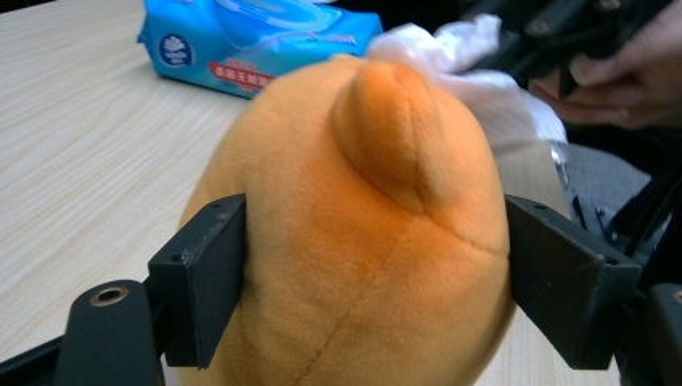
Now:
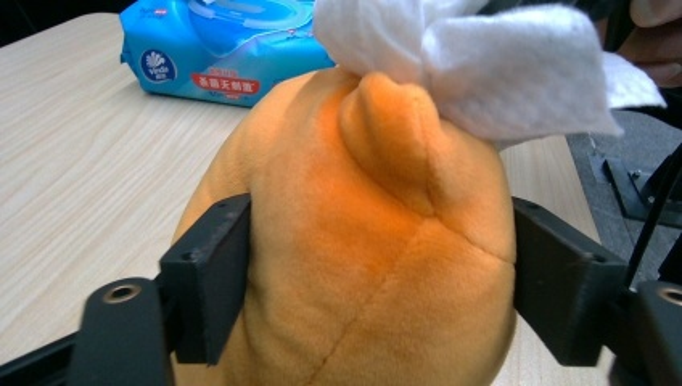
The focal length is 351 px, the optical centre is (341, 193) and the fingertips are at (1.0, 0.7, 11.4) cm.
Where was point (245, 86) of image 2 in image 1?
[261, 80]
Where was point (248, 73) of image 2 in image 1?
[266, 68]
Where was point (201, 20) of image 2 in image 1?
[226, 12]
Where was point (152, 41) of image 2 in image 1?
[174, 25]
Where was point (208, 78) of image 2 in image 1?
[225, 68]
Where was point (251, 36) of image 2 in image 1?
[274, 33]
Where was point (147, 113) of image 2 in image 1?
[158, 95]
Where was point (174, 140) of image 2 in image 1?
[186, 124]
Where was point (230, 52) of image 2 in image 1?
[252, 46]
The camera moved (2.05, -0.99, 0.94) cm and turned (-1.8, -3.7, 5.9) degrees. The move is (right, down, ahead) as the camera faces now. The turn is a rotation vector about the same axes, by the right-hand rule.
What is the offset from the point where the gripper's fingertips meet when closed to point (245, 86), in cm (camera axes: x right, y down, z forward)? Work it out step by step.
Match in image 1: (261, 80)
Lens distortion: small
With the camera's turn undone = (261, 80) rotated by (1.8, 3.7, -5.9) degrees = (272, 77)
Shift in x = 272 - 245 = 27 px
Pixels from centre = 272 - 341 = -69 px
Depth = (focal length · move right - pixels from centre · move ahead) / shift = (351 · 2.05 - (-69) · 0.94) / 27 = (719.55 - (-64.86)) / 27 = 784.41 / 27 = 29.1 cm
Right of the camera = (x - centre x) · depth / focal length = (245 - 341) · 29.1 / 351 = -8.0 cm
Down from the camera = (y - centre y) · depth / focal length = (86 - 193) · 29.1 / 351 = -8.9 cm
Offset = (right, down, depth) - fingertips = (-8.0, -8.9, 29.1) - (1.0, 0.7, 11.4) = (-9.0, -9.6, 17.7) cm
Between the fingers? no
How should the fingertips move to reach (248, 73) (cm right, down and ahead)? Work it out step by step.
Match in image 1: (266, 68)
Lens distortion: small
With the camera's turn undone = (266, 68) rotated by (1.8, 3.7, -5.9) degrees = (276, 64)
Shift in x = 276 - 248 = 28 px
Pixels from centre = 276 - 341 = -65 px
Depth = (focal length · move right - pixels from centre · move ahead) / shift = (351 · 2.05 - (-65) · 0.94) / 28 = (719.55 - (-61.1)) / 28 = 780.65 / 28 = 27.9 cm
Right of the camera = (x - centre x) · depth / focal length = (248 - 341) · 27.9 / 351 = -7.4 cm
Down from the camera = (y - centre y) · depth / focal length = (73 - 193) · 27.9 / 351 = -9.5 cm
Offset = (right, down, depth) - fingertips = (-7.4, -9.5, 27.9) - (1.0, 0.7, 11.4) = (-8.4, -10.2, 16.5) cm
Between the fingers? no
